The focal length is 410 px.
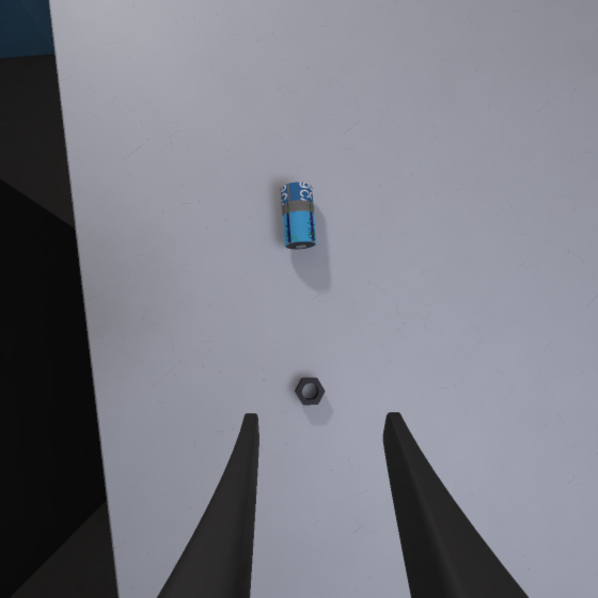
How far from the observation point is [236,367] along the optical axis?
41.8 cm

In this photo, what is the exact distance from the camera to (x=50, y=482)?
2.841ft

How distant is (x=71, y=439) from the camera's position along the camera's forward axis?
3.225 feet

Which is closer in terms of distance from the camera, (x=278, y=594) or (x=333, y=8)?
(x=278, y=594)

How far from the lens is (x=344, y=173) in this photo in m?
0.454

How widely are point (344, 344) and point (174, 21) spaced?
0.398 metres

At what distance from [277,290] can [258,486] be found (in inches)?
7.64

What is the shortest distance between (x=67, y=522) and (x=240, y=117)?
937mm

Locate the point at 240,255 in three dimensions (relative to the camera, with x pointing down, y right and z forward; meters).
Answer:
(-0.045, -0.061, 0.432)

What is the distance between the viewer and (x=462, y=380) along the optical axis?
44.0 cm

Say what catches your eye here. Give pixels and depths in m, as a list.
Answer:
- battery [298, 216]: 0.409 m
- nut [317, 394]: 0.412 m

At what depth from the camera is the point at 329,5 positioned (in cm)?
47.7

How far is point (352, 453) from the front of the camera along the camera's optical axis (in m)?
0.419

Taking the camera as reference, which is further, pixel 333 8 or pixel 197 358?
pixel 333 8

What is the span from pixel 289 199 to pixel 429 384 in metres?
0.241

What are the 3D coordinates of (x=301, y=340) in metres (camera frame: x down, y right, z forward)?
(0.042, 0.003, 0.428)

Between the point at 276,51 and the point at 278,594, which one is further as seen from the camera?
the point at 276,51

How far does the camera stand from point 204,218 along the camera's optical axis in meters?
0.433
